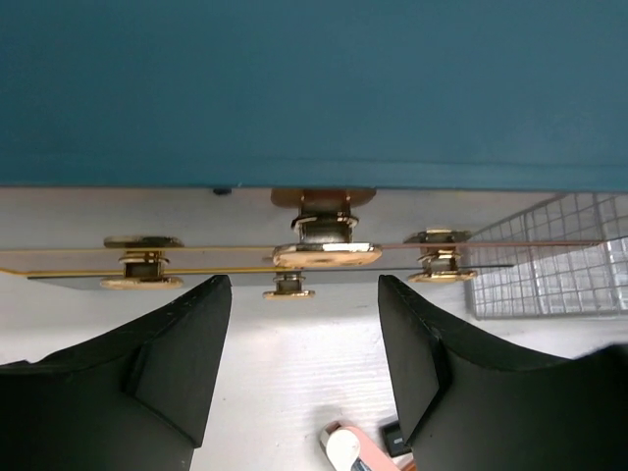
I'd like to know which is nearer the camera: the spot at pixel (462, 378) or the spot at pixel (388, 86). Looks like the spot at pixel (462, 378).
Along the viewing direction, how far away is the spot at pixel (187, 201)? Estimated at 11.3 cm.
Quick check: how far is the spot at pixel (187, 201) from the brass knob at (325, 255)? It comes to 4.8 cm.
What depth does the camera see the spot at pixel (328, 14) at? Close to 12.2 cm.
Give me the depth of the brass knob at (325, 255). Somewhere near 13.1 cm.
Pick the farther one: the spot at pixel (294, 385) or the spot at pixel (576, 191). The spot at pixel (294, 385) sits farther back.
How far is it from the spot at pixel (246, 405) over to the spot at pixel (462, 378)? Straight line: 27.7 cm.
